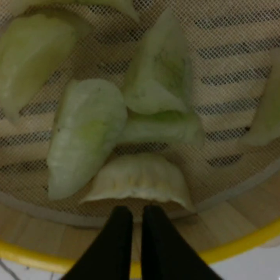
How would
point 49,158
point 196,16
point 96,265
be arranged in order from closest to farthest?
point 96,265 < point 49,158 < point 196,16

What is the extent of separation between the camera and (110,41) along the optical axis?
0.563ft

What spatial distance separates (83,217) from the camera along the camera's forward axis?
175 millimetres

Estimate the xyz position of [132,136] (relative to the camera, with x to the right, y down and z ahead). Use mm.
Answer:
(-4, -2, 163)

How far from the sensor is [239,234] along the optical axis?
0.151 meters

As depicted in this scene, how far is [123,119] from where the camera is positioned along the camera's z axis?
0.143 meters

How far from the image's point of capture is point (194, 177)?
0.604 feet

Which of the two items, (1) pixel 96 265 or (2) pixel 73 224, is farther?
(2) pixel 73 224

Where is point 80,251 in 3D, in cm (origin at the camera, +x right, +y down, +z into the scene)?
(-2.5, 4.8, 14.9)

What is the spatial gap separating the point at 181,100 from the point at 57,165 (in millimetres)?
60

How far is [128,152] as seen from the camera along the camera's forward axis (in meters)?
0.179

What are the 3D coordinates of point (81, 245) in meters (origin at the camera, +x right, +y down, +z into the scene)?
(-0.026, 0.047, 0.155)

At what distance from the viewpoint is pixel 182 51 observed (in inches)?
6.48

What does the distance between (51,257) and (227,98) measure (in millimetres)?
115

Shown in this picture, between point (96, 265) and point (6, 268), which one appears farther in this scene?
point (6, 268)

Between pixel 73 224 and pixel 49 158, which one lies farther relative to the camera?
pixel 73 224

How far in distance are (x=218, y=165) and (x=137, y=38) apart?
0.253 feet

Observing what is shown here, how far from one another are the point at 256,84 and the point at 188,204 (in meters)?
0.071

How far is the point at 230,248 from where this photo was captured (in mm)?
145

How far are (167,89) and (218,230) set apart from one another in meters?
0.068

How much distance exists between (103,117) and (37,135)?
54 mm

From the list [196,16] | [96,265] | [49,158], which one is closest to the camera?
[96,265]

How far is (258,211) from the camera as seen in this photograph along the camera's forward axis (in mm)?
162
